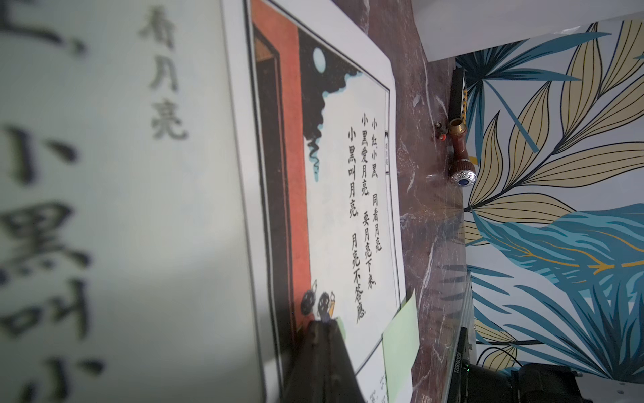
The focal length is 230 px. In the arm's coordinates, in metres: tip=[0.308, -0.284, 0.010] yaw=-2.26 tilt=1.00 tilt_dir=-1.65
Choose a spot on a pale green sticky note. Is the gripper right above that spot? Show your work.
Pale green sticky note: at (401, 342)
Where the gripper would land: (312, 324)
Error right in the picture ≈ 0.113 m
Error up in the picture ≈ -0.056 m
Picture right, in the arm's axes = (cos(yaw), sin(yaw)) = (cos(-2.26), sin(-2.26)) = (-0.636, -0.772)
Picture up, in the arm's axes = (-sin(yaw), cos(yaw)) = (0.772, -0.636)
Move = error right × picture right + error up × picture up = 0.113 × (-0.636, -0.772) + (-0.056) × (0.772, -0.636) = (-0.115, -0.052) m
New position = tip + move = (0.308, -0.284) + (-0.115, -0.052) = (0.193, -0.336) m
Distance to move = √((-0.115)² + (-0.052)²) = 0.126 m
Lined up (within 0.02 m)? 0.126 ≥ 0.02, so no
